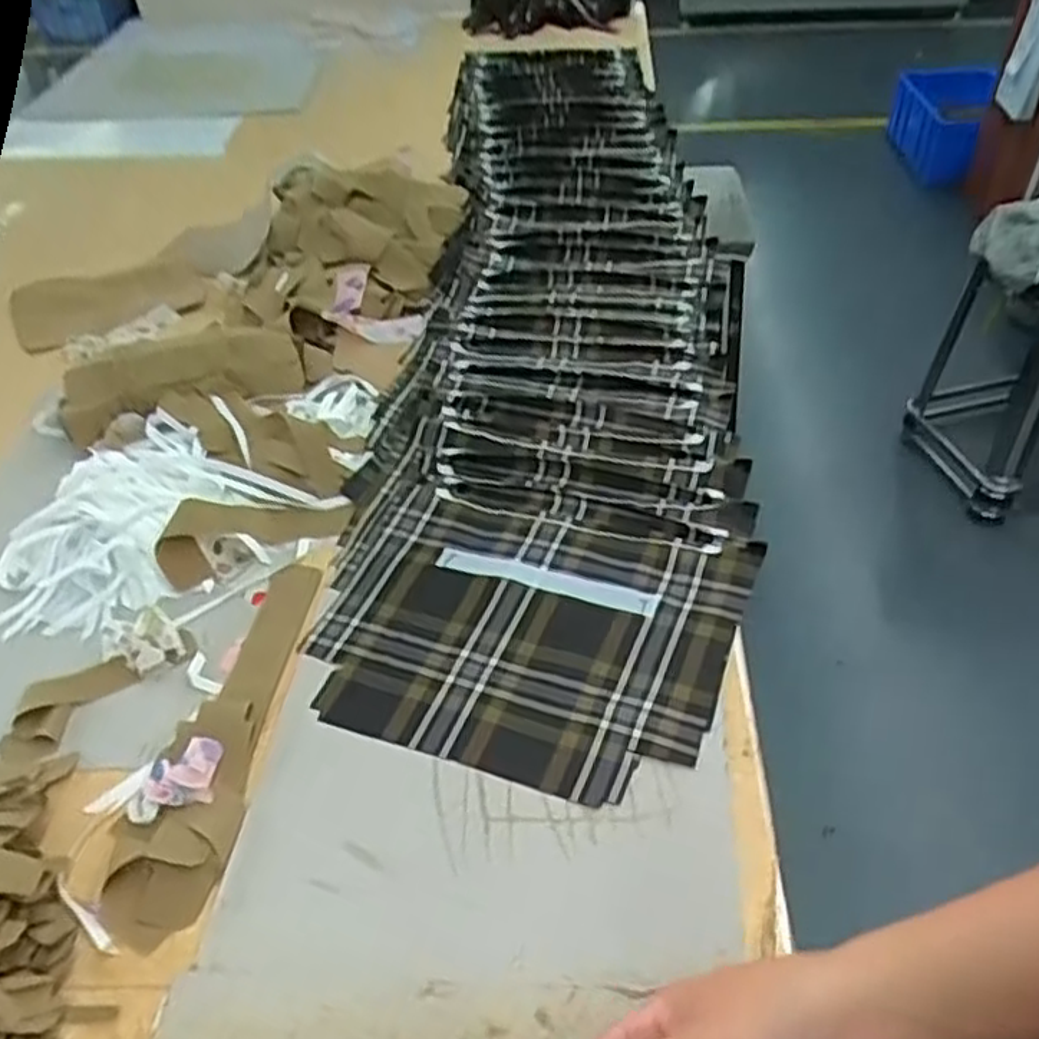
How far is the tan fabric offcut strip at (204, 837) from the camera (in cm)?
72.3
